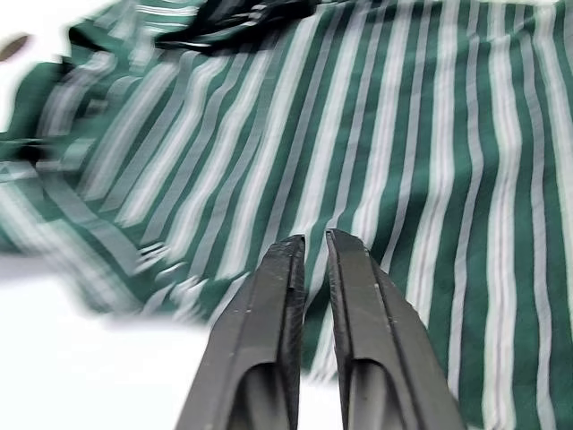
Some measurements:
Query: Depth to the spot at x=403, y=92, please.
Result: It's roughly 0.217 m from the lens.
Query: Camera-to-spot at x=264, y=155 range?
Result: Looks like 0.205 m.
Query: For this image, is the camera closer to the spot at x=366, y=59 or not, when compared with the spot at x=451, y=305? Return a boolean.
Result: false
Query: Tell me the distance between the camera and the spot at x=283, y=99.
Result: It's about 0.223 m away.
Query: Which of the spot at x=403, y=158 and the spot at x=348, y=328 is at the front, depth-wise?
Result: That's the spot at x=348, y=328.
